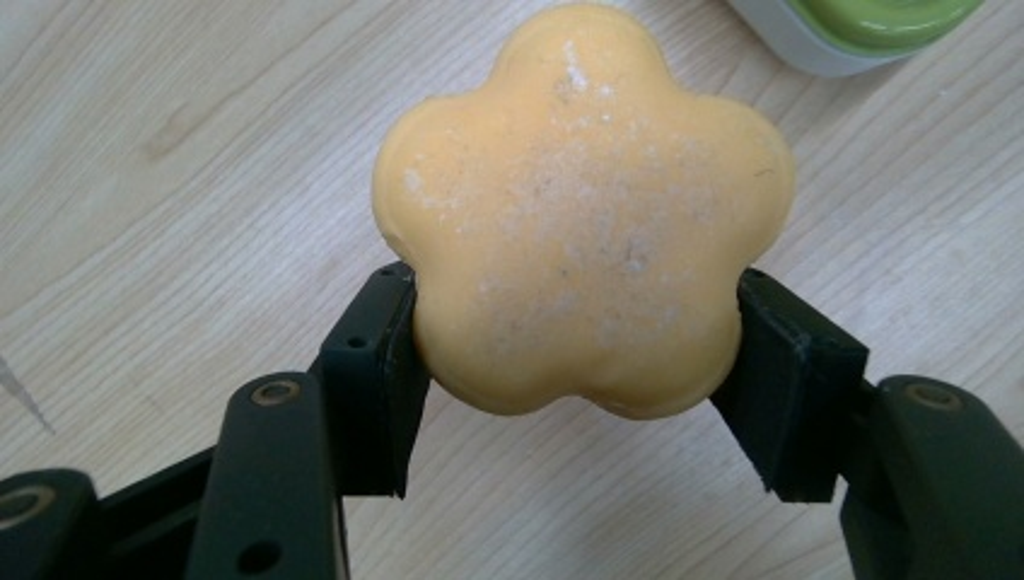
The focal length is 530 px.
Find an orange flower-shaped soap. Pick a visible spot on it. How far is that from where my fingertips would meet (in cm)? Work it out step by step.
Where the fingertips would meet: at (559, 299), depth ≈ 11.2 cm
Orange flower-shaped soap: at (585, 187), depth ≈ 7.2 cm
Forward = object depth - fingertip depth = 7.2 - 11.2 = -4.0 cm
Right of the fingertips ≈ 0.0 cm
Down from the fingertips ≈ -1.6 cm
Distance = sqrt(forward^2 + right^2 + down^2) = sqrt((-4.0)^2 + 0.0^2 + (-1.6)^2) = 4.3 cm
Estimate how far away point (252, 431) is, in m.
0.06
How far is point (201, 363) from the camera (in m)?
0.17
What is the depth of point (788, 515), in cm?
16.6
